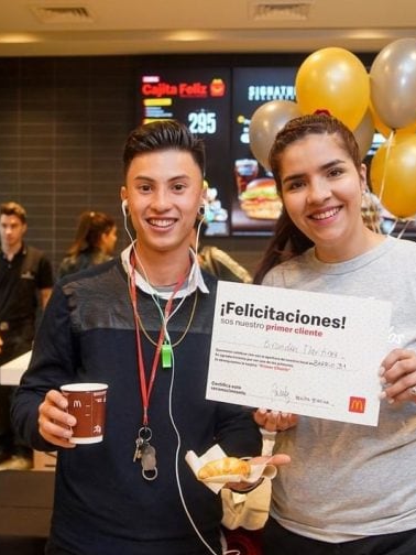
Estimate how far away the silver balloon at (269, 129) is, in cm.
258.6
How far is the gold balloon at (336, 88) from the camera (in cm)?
229.9
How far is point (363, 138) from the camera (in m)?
2.59
